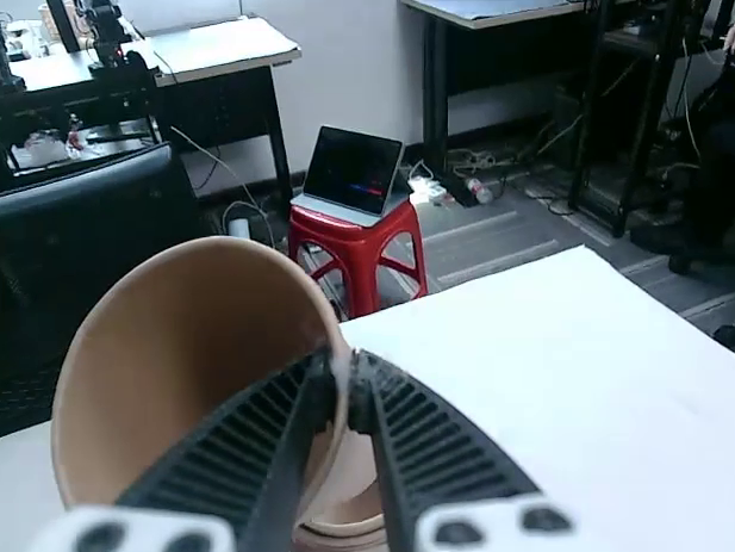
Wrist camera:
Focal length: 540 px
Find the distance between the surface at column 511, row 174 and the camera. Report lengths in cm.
About 223.5 centimetres
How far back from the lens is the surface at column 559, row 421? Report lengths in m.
About 0.450 metres
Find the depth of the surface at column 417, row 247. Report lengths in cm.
About 143.4 centimetres
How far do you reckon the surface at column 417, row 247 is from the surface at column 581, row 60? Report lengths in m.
About 1.313 metres
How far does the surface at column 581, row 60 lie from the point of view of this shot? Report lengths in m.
About 2.174 metres
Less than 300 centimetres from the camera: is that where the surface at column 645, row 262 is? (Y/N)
Y
